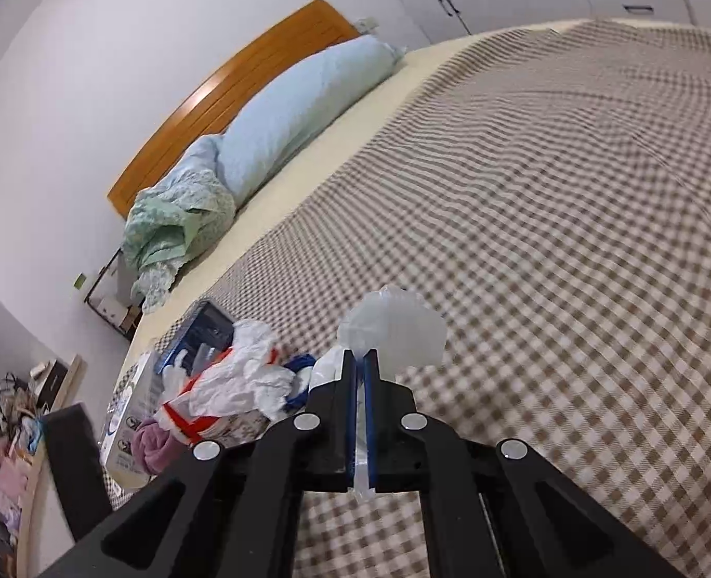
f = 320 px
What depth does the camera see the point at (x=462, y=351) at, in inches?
about 8.2 in

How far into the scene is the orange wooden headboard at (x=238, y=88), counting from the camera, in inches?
about 55.8 in

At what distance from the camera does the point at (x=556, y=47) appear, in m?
about 0.382 m

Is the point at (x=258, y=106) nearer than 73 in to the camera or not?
yes

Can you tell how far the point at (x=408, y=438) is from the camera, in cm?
about 7.8 cm

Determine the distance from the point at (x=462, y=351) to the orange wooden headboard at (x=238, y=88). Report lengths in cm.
about 181.0 cm

